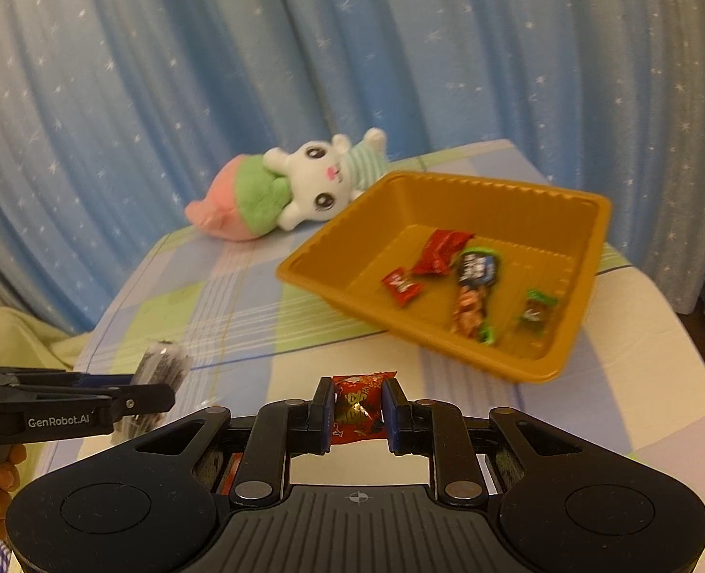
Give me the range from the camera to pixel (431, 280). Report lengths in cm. 36.3 cm
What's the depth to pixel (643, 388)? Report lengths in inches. 7.9 in
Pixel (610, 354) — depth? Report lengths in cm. 23.5 cm
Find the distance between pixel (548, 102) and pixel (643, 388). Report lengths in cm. 68.7 cm
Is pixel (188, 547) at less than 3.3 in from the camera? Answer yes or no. yes
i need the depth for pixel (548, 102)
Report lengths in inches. 25.0 in
